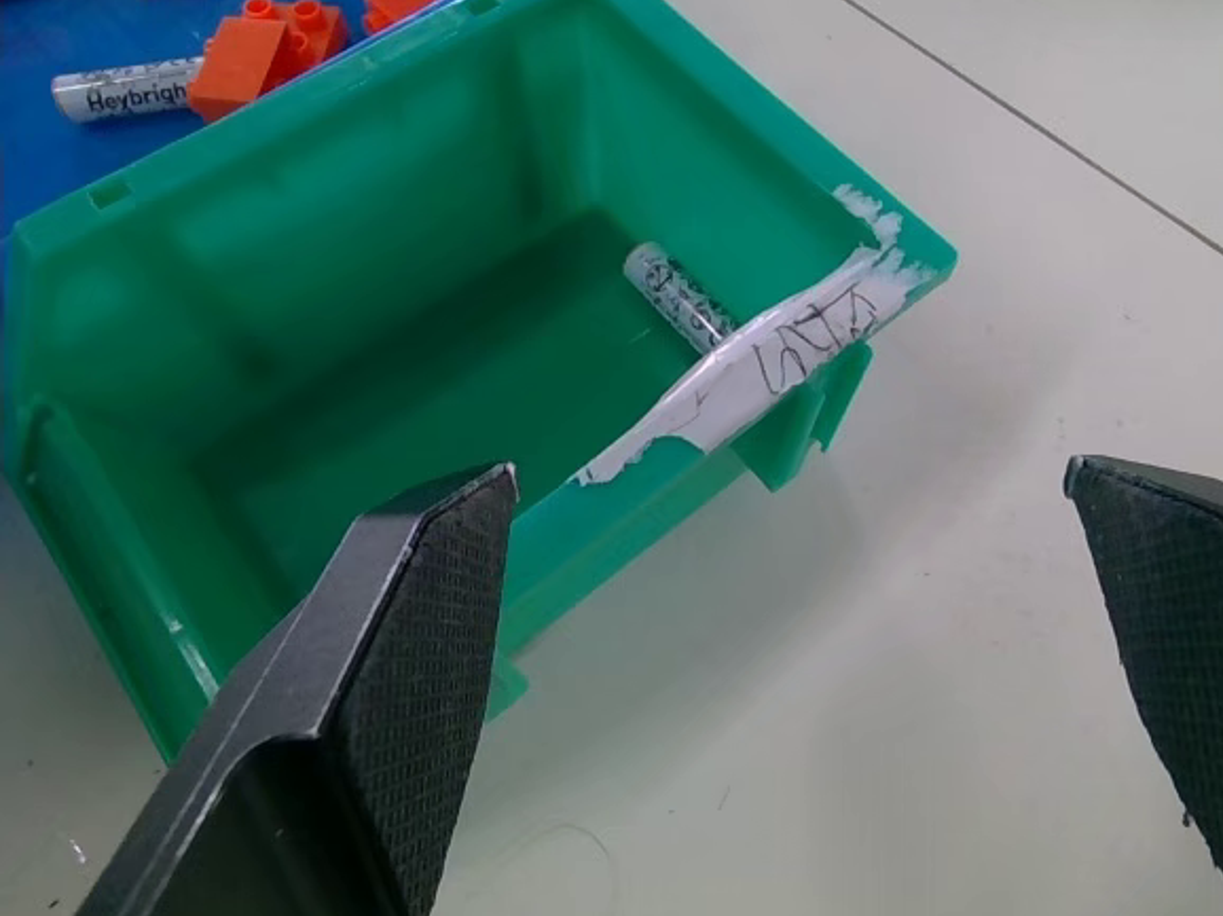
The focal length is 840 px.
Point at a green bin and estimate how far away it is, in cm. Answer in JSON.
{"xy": [534, 147], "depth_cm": 23.5}
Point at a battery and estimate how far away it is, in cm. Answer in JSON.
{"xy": [130, 89], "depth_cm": 26.4}
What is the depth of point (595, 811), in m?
0.190
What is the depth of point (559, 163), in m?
0.245
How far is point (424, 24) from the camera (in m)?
0.200
